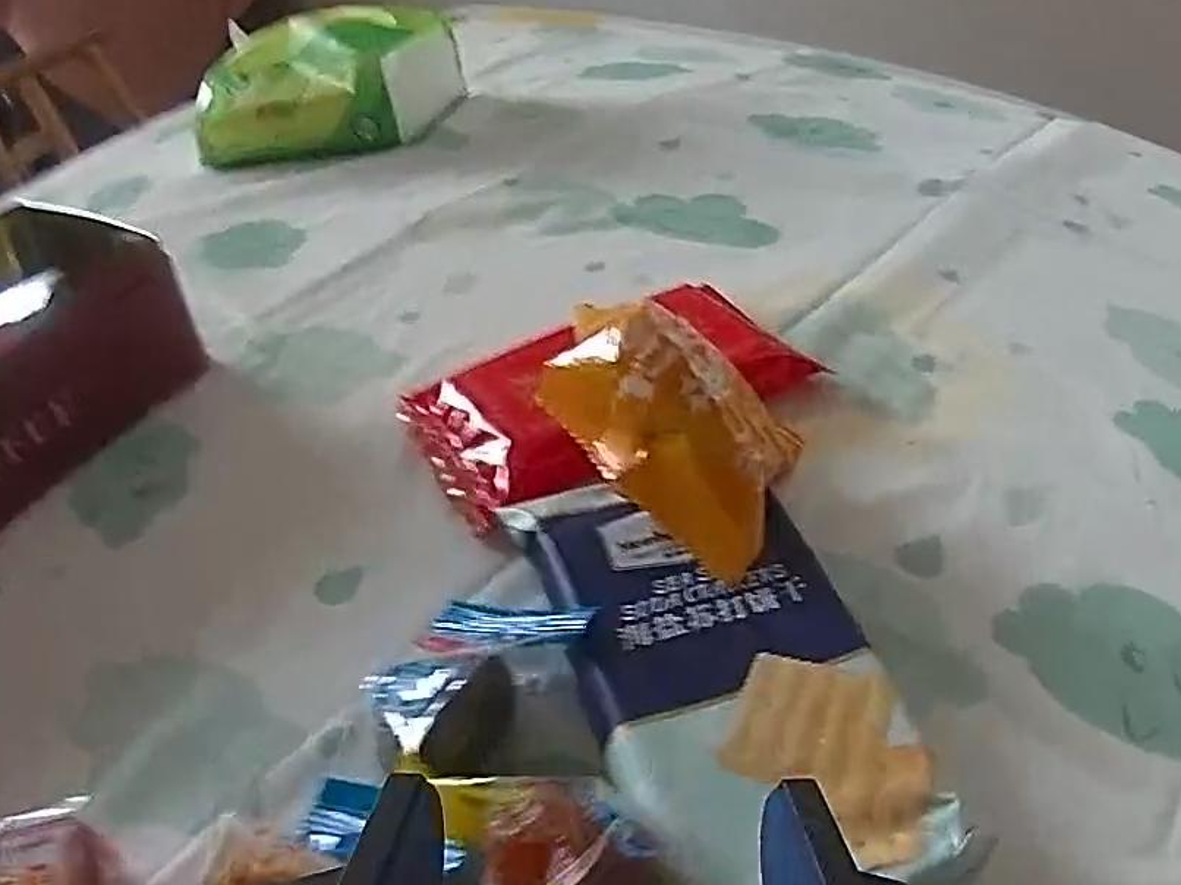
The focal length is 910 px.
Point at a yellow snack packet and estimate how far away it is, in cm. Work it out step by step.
Position in the image: (663, 415)
Endpoints: (618, 489), (730, 365)
Apparent size = √((730 − 618)² + (489 − 365)²) = 167 px
Physical size ≈ 3.6 cm
Distance from the camera = focal length × physical size / apparent size = 910 × 3.6 / 167 = 19.6 cm
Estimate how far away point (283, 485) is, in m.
0.243
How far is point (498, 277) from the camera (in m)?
0.314
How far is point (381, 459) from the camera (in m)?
0.247
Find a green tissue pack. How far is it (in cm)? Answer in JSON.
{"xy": [353, 78], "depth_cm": 39.8}
